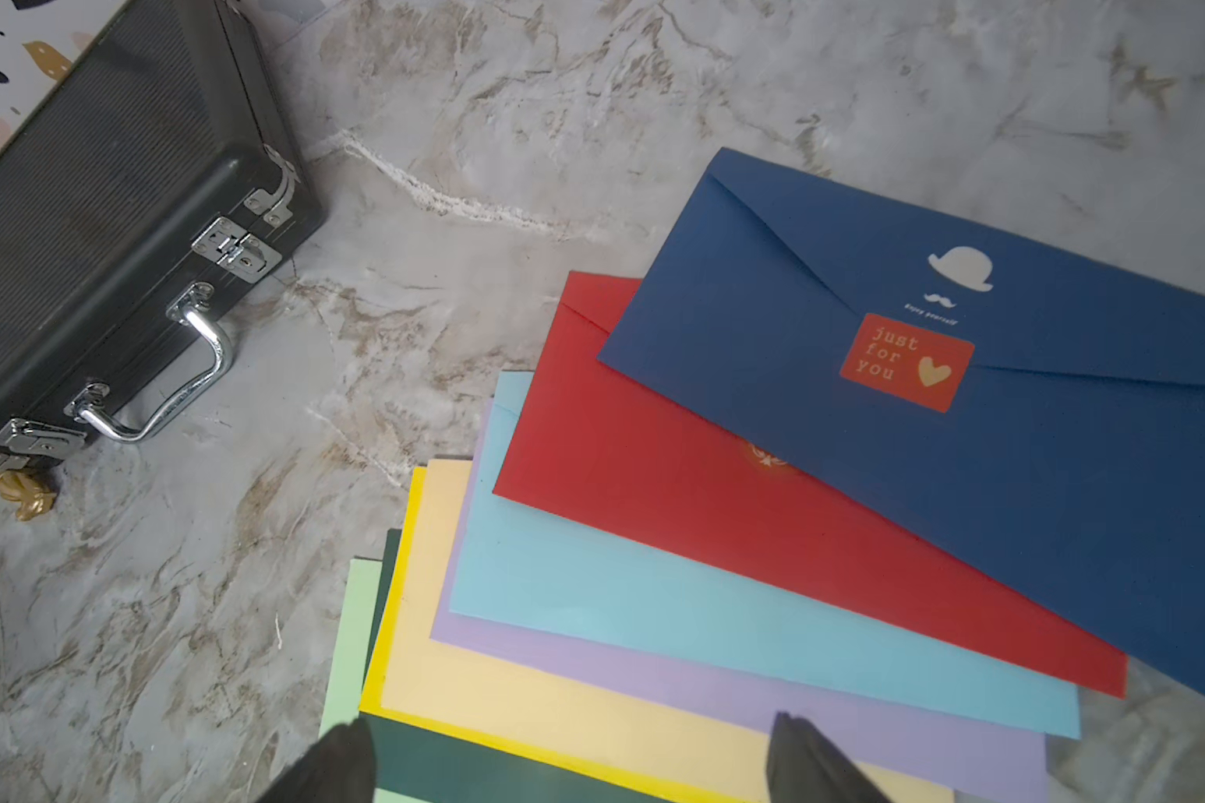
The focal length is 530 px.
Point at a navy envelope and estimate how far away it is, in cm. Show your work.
Pixel: (1120, 469)
Edge pixels: (908, 529), (1062, 250)
Apparent size = sqrt((1062 - 908)^2 + (529 - 250)^2) = 319 px
True size ≈ 10.7 cm
Depth = focal length * true size / apparent size = 530 * 10.7 / 319 = 17.8 cm
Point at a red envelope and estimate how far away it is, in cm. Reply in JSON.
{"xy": [616, 459], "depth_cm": 23.1}
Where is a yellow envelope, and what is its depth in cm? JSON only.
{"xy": [662, 751], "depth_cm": 20.4}
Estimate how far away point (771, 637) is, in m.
0.198
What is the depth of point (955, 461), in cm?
18.6
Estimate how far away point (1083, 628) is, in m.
0.165
